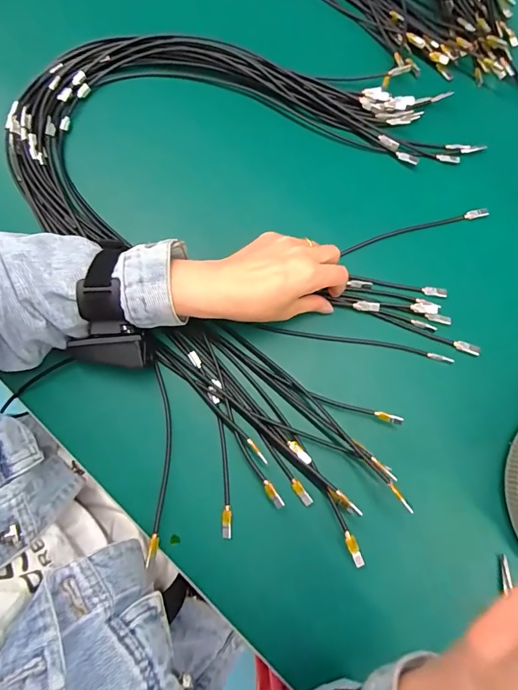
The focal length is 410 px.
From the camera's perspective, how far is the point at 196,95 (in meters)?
0.469

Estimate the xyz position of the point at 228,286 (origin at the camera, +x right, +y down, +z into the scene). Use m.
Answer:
(-0.025, -0.048, 0.325)

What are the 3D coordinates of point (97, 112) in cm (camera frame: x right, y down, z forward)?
(-19.1, -27.6, 46.6)

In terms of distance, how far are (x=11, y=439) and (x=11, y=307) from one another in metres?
0.099

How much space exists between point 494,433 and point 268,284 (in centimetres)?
24.9

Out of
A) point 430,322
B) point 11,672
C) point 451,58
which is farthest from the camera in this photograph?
point 451,58

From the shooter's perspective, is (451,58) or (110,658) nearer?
(110,658)

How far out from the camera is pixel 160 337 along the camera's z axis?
388mm

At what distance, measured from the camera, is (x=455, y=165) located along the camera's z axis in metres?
0.427

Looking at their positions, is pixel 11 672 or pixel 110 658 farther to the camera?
pixel 110 658

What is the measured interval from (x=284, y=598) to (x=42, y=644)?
195mm

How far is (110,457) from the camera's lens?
1.437ft

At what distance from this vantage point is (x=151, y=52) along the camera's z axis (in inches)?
17.68

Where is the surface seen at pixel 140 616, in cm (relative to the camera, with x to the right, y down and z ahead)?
(-7.6, 17.2, 28.3)

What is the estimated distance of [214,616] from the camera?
43.3cm

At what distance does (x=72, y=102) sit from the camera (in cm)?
44.6

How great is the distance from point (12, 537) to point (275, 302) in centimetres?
23.3

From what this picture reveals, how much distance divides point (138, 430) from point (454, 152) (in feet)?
1.514

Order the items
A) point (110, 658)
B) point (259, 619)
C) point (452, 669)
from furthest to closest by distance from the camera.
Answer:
point (259, 619) > point (110, 658) > point (452, 669)

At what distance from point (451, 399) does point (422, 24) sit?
1.472 ft

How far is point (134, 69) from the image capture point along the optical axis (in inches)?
18.07

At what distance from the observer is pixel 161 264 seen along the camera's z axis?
32.6 cm
